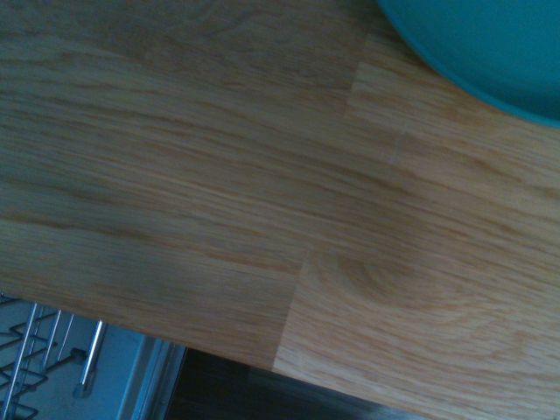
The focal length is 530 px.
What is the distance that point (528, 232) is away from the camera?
0.697ft

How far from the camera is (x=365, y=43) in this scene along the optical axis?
0.213 meters

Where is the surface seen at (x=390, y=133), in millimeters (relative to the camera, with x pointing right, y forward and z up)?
(44, 212, 29)

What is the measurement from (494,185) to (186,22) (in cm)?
13.9

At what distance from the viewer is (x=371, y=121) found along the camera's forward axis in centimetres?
21.3

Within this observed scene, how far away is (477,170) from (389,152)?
3.5 centimetres

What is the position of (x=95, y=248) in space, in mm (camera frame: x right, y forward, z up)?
(-74, 212, -17)

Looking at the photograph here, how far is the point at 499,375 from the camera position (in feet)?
0.695

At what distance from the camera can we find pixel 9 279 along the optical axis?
0.697ft

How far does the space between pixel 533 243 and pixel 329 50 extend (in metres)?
0.112

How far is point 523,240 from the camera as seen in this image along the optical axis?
21.2cm

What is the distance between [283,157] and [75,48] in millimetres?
93

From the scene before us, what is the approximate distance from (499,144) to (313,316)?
10.1 cm

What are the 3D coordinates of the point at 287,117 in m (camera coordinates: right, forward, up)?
(0.003, 0.213, 0.035)

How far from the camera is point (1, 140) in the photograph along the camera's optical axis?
213 millimetres

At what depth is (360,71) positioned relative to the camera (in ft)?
0.699

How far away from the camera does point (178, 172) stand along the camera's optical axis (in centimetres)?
21.2

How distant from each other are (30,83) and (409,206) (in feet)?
0.521
